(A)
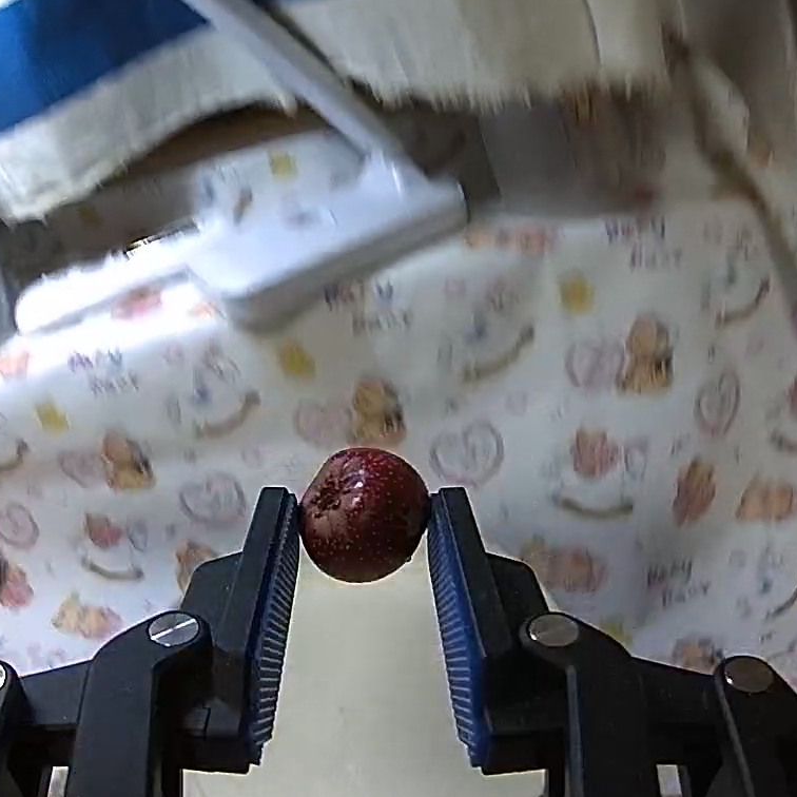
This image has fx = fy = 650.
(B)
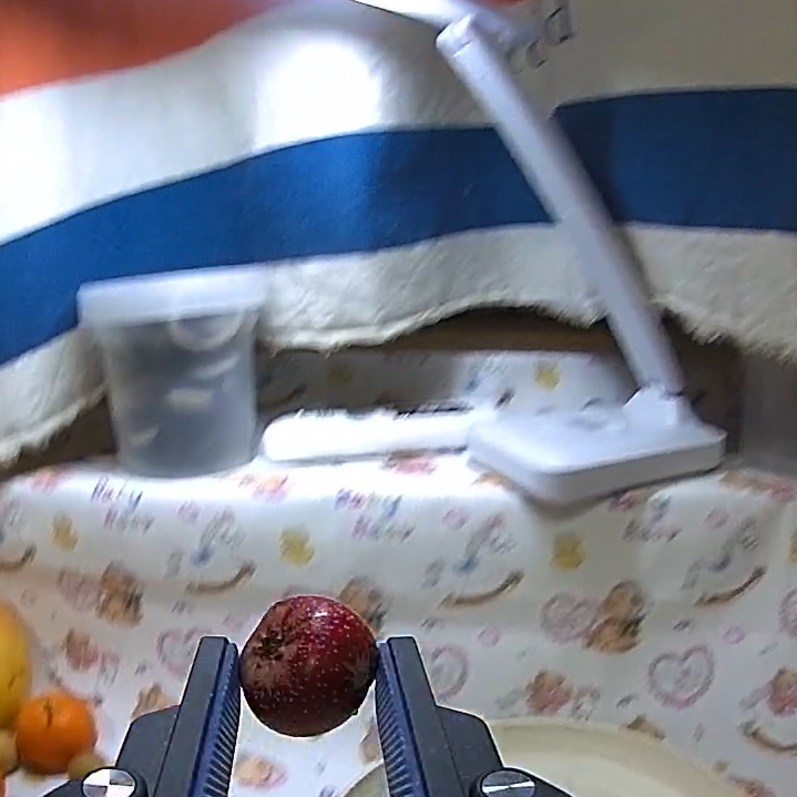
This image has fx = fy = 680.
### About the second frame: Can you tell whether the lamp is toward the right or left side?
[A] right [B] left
[A] right

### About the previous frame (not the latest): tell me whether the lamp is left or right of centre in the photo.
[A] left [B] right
[A] left

